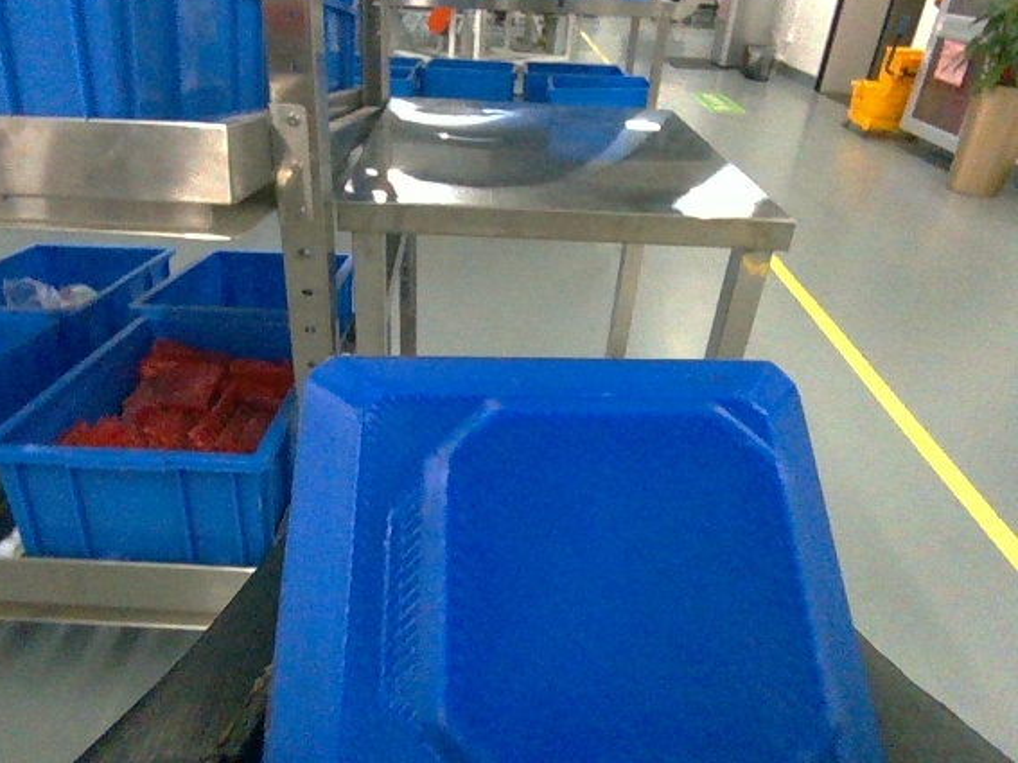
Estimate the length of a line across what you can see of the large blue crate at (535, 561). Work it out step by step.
Physical span: about 4.8 cm
Endpoints: (286, 561), (835, 561)
Span in the image = 835 - 286 = 549 px
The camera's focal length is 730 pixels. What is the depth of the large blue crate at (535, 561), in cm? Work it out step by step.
Depth = focal length * physical span / span in the image = 730 * 4.8 / 549 = 6.4 cm
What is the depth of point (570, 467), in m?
0.065
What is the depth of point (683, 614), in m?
0.063
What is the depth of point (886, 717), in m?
0.063
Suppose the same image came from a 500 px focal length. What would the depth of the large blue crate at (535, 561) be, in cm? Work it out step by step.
Depth = focal length * physical span / span in the image = 500 * 4.8 / 549 = 4.4 cm
